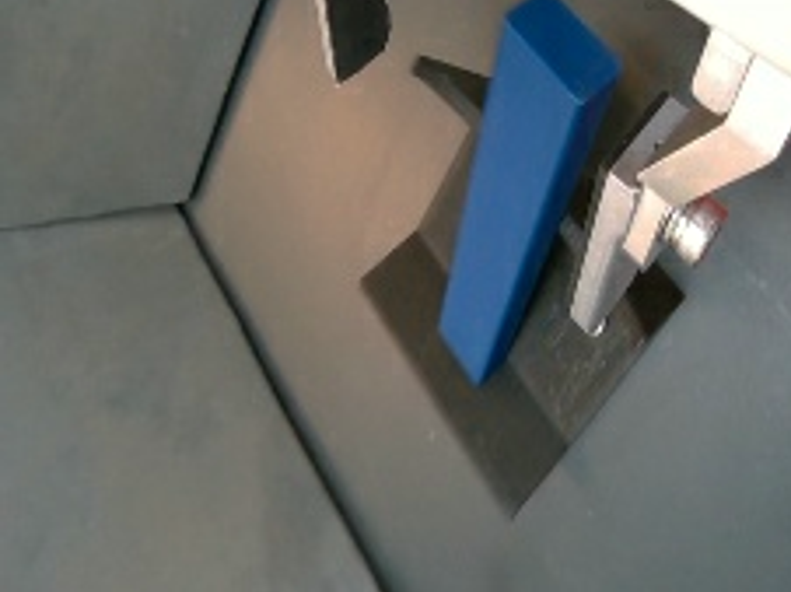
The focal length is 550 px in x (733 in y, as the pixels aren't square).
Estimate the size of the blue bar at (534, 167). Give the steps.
Physical size ≈ 14.2 cm
Edge pixels: (489, 372), (570, 10)
Size in pixels = √((570 - 489)² + (372 - 10)²) = 371 px
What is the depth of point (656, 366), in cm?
25.0
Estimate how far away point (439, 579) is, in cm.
32.7
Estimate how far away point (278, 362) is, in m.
0.392
